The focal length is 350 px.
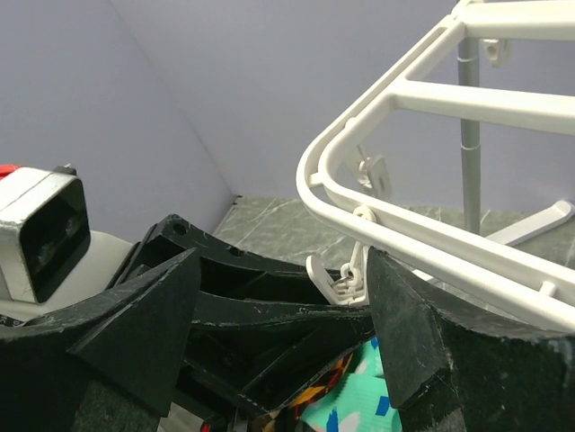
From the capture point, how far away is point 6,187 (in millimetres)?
134

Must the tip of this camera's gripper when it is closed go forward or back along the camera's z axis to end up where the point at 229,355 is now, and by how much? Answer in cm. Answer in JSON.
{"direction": "forward", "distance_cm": 2.3}

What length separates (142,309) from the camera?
0.307 ft

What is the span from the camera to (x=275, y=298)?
190 millimetres

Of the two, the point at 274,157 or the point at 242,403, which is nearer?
the point at 242,403

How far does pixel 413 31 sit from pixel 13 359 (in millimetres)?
599

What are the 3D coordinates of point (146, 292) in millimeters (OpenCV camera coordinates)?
(-41, 22, 97)

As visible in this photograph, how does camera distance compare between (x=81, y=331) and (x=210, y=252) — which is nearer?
(x=81, y=331)

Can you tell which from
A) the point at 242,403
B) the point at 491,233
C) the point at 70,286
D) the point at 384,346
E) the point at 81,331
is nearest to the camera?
the point at 81,331

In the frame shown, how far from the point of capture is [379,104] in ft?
0.69

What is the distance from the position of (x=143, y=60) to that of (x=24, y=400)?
87.0 cm

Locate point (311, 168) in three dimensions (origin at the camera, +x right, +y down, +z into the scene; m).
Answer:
(0.009, -0.024, 0.187)

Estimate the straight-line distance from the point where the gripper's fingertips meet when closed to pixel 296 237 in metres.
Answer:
0.69

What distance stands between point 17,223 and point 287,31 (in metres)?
0.59

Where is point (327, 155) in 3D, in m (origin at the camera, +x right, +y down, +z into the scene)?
(0.018, -0.031, 0.188)

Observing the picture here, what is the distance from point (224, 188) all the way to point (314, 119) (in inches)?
16.21

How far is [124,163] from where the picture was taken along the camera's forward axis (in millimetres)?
767

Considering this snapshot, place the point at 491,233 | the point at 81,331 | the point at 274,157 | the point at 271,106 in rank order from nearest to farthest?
the point at 81,331 < the point at 491,233 < the point at 271,106 < the point at 274,157

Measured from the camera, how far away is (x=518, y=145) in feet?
1.92

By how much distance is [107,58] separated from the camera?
0.72 metres

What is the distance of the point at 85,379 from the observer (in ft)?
0.23

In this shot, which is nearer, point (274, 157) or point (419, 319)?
point (419, 319)

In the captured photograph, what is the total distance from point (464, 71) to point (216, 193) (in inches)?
29.56

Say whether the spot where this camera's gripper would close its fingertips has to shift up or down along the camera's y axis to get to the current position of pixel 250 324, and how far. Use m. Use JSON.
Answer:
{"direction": "down", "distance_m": 0.031}

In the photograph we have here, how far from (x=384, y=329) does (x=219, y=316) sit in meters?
0.07

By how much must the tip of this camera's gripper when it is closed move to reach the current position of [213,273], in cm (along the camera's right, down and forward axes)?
(-3.6, 1.2, 3.3)

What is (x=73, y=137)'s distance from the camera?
0.67 m
